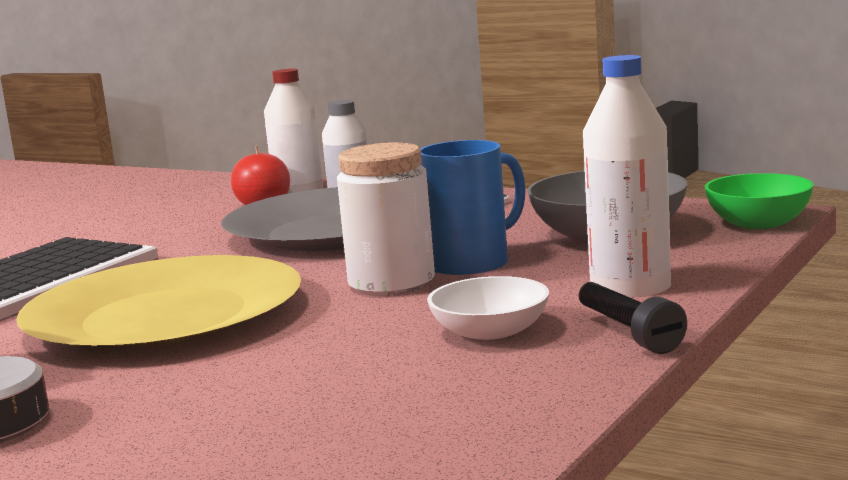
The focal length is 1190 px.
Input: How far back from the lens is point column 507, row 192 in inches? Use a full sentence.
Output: The camera is separated from point column 507, row 192 by 52.8 inches.
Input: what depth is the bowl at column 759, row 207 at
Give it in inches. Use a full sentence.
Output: The distance from the camera to the bowl at column 759, row 207 is 42.7 inches.
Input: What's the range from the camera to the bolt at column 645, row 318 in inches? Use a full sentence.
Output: In camera coordinates, the bolt at column 645, row 318 has a depth of 32.3 inches.
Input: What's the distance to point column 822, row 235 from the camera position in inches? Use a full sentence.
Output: Point column 822, row 235 lies at roughly 44.7 inches from the camera.
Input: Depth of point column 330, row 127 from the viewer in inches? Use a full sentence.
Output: The camera depth at point column 330, row 127 is 53.2 inches.
